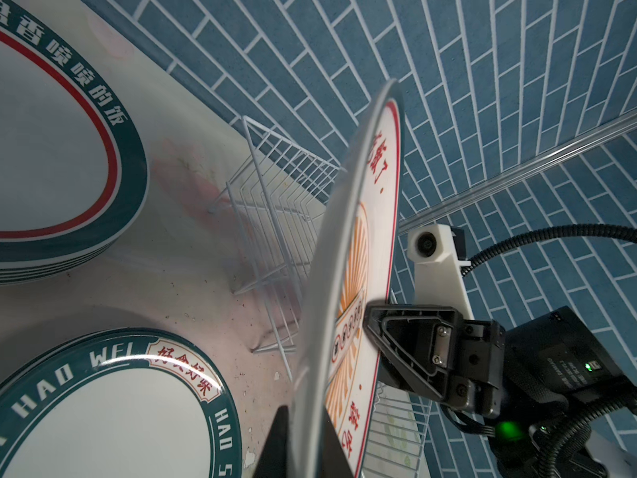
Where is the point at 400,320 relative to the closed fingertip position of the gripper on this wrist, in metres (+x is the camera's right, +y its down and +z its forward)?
(0.064, -0.004, 0.097)

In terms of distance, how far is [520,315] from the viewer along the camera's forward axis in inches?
28.73

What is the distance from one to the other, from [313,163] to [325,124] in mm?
98

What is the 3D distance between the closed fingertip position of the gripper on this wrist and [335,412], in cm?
5.2

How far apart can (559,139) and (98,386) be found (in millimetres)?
1039

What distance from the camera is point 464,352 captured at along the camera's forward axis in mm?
185

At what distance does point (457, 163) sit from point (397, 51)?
0.382 meters

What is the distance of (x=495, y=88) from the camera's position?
59.2cm

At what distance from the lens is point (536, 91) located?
0.621 metres

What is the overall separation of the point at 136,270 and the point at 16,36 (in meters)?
0.184

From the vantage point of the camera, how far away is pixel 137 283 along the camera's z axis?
244 millimetres

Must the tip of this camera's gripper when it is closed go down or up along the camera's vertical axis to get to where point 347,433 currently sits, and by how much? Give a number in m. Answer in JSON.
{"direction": "down", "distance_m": 0.045}

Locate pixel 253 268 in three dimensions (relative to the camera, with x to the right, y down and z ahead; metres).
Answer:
(-0.098, 0.043, 0.391)

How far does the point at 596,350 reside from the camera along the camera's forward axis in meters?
0.197

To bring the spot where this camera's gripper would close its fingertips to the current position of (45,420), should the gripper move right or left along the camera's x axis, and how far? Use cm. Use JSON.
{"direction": "left", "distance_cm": 16.2}

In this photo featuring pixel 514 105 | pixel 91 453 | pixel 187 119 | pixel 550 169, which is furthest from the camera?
pixel 550 169

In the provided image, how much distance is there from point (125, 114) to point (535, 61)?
2.272 ft

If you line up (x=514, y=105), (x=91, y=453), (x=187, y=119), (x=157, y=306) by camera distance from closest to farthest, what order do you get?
(x=91, y=453) < (x=157, y=306) < (x=187, y=119) < (x=514, y=105)

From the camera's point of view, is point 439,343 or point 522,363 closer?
point 439,343

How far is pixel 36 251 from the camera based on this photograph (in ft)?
0.500

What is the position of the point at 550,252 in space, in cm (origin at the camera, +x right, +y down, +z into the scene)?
(60.1, 3.7, 74.3)

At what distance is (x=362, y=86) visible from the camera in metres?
0.521

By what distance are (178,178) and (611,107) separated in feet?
3.170

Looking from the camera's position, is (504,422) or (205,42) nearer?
(504,422)

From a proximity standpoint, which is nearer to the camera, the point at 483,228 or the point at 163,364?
the point at 163,364

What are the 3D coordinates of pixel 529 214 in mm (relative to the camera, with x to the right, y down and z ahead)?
(582, -60, 798)

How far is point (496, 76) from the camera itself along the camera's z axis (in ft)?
1.867
